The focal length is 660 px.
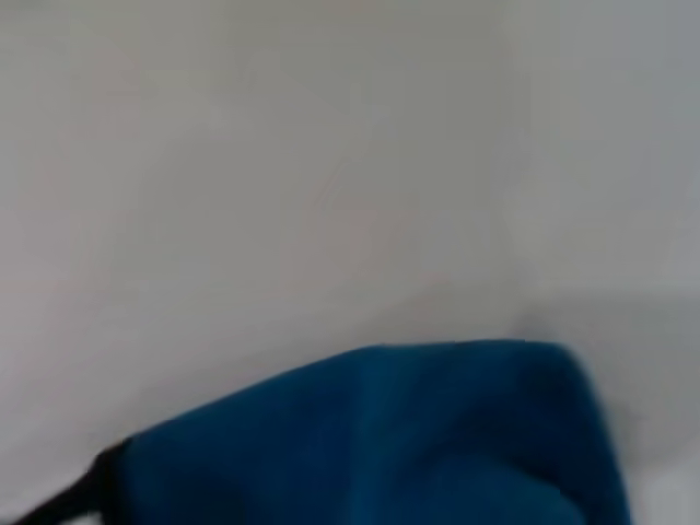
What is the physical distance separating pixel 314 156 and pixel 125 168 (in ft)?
0.212

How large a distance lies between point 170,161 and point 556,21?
151mm

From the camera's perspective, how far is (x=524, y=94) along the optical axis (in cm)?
24.7

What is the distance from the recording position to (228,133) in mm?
233

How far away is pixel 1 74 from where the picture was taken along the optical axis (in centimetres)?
22.2

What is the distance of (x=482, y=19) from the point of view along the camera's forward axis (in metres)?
0.248

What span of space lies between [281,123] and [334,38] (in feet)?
0.119

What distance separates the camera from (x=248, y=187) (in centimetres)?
23.1

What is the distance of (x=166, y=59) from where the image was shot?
228mm

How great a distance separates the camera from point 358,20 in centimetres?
24.1

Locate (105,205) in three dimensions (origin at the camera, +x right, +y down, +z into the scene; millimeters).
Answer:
(-85, -20, 226)

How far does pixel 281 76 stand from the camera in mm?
237

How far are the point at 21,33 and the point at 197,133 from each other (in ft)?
0.214

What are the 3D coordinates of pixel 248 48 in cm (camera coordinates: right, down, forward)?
(-3.8, -7.6, 23.4)

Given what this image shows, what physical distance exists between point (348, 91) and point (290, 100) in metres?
0.021

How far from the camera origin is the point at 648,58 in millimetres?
253

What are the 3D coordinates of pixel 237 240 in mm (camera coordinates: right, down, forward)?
(-41, -8, 228)

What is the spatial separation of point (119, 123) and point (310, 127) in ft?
0.212
